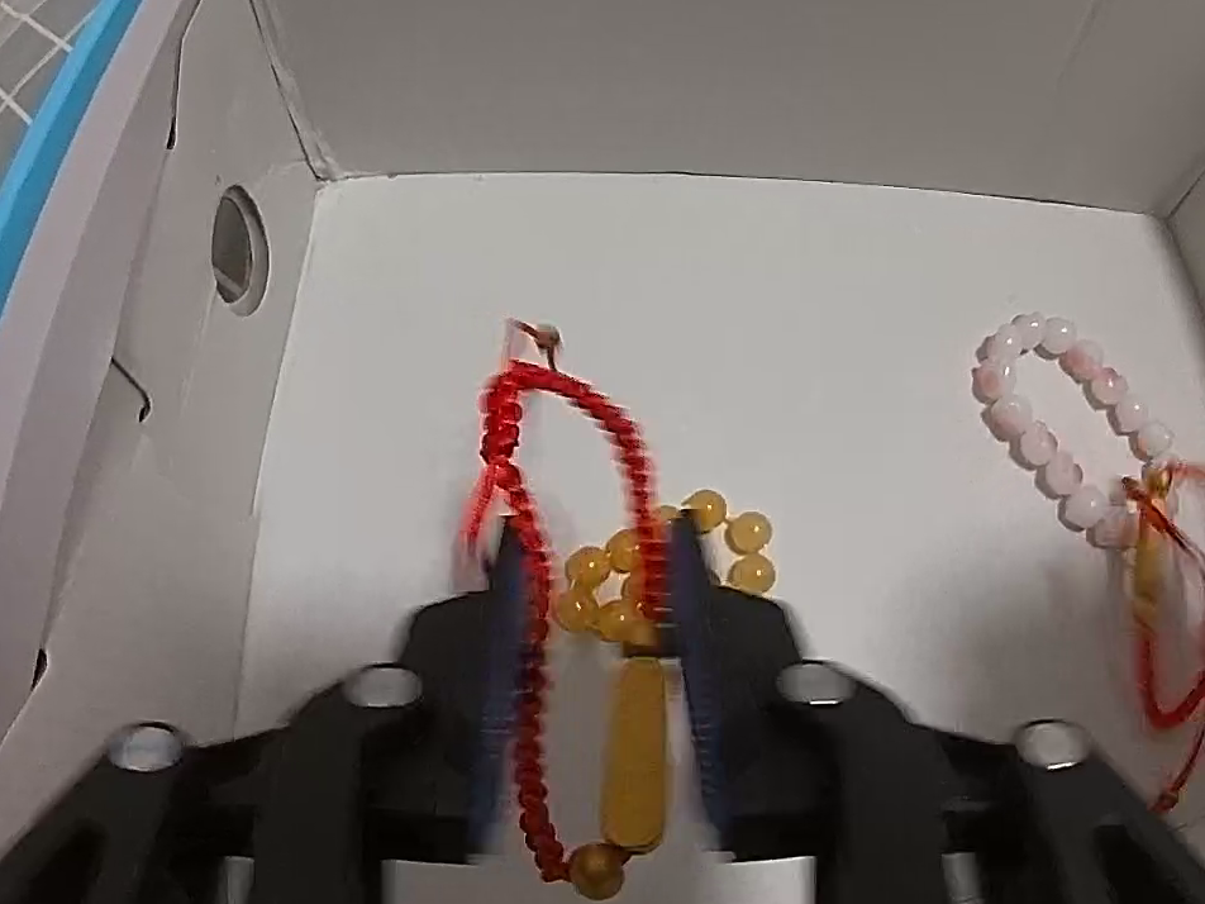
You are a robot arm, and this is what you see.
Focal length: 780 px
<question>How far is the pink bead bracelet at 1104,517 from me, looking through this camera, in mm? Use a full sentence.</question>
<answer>The z-distance from the camera to the pink bead bracelet at 1104,517 is 192 mm.</answer>
